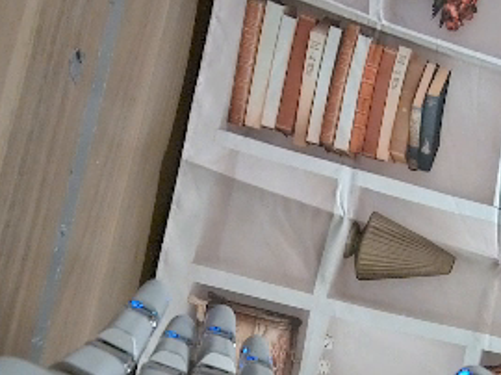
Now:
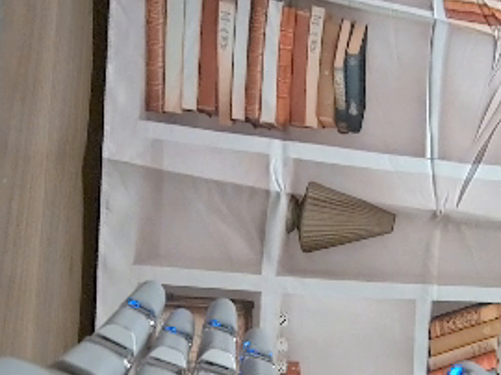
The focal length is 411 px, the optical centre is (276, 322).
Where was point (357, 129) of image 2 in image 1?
[427, 167]
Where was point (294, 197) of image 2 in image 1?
[356, 224]
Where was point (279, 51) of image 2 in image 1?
[361, 83]
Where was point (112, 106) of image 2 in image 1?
[197, 113]
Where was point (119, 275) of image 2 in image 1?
[177, 271]
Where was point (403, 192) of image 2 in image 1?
[466, 236]
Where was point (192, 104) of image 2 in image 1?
[270, 122]
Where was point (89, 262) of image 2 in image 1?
[152, 255]
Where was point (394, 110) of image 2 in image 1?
[467, 154]
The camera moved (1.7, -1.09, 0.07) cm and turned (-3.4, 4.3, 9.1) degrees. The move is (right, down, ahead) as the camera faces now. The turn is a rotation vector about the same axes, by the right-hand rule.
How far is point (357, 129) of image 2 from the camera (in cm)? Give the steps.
Same point in image 1: (427, 167)
Lens distortion: small, but non-square pixels can throw off triangulation
Depth by eye ≈ 50.1 cm
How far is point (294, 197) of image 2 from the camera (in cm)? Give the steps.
Same point in image 1: (356, 224)
Lens distortion: small, but non-square pixels can throw off triangulation
Depth by eye ≈ 47.7 cm
